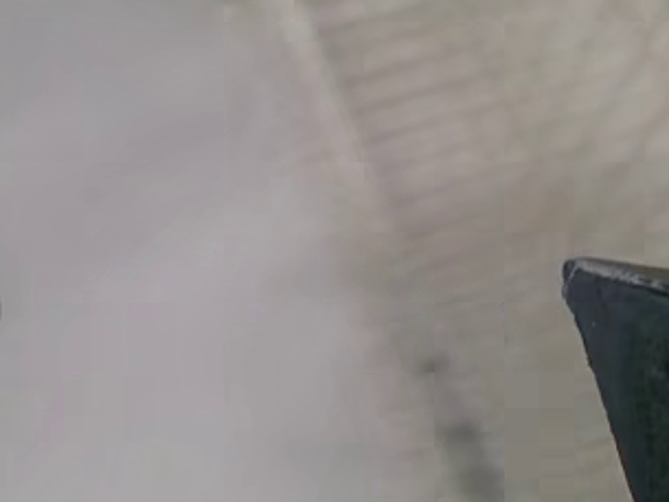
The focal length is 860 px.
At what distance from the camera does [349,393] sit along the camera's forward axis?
0.264 m

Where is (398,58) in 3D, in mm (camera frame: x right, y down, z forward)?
(22, -70, 316)

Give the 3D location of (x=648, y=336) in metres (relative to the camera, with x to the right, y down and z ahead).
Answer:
(0.031, 0.009, 0.089)

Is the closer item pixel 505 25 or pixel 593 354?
pixel 593 354

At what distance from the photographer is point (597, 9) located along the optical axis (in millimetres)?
329

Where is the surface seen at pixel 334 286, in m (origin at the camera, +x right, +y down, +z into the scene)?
(-0.001, 0.011, 0.277)

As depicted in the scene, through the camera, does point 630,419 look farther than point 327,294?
No

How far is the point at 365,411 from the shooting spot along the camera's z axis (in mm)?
262

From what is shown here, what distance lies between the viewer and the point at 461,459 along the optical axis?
0.844 ft

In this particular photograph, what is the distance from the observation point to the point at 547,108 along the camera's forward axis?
310 millimetres

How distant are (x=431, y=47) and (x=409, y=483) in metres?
0.157

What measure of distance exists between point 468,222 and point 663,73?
9.4 cm

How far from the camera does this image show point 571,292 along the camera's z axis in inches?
4.32

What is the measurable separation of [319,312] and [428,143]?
73 millimetres

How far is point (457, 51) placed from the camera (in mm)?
319

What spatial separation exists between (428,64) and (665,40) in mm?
86

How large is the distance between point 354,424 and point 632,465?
6.74 inches

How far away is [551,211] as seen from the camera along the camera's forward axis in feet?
0.962

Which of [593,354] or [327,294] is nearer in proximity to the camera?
[593,354]

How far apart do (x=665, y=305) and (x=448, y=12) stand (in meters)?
0.258

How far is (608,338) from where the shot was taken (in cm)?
9.9
